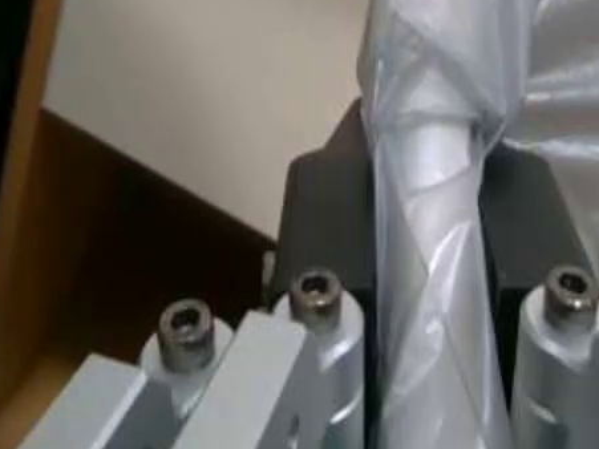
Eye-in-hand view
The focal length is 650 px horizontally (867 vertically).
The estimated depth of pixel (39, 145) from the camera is 14.1 inches.
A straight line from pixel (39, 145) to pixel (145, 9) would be 3.7 inches long.
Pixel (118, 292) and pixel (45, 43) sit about 11.7 inches from each other.
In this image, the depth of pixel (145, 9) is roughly 12.2 inches.
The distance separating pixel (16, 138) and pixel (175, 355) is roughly 11.4 inches.
